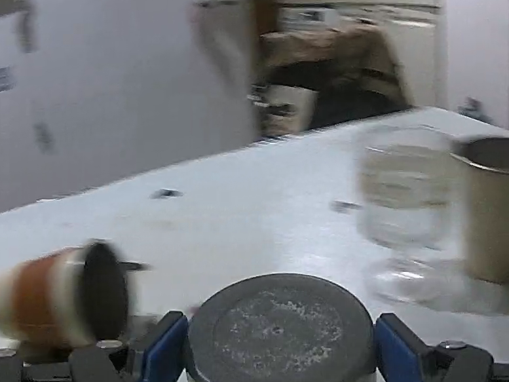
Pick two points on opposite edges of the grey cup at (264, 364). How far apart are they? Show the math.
Real span ≈ 4.9 cm
Edges: (186, 364), (376, 364)
Span in the image = 376 - 186 = 190 px
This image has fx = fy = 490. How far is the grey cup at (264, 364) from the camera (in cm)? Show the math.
Depth = focal length × real span / span in the image = 490 × 4.9 / 190 = 12.6 cm
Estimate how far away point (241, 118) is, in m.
1.356
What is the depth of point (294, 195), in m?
0.563
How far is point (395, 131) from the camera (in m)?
0.368
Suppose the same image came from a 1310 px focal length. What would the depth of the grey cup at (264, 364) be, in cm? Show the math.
Depth = focal length × real span / span in the image = 1310 × 4.9 / 190 = 33.8 cm
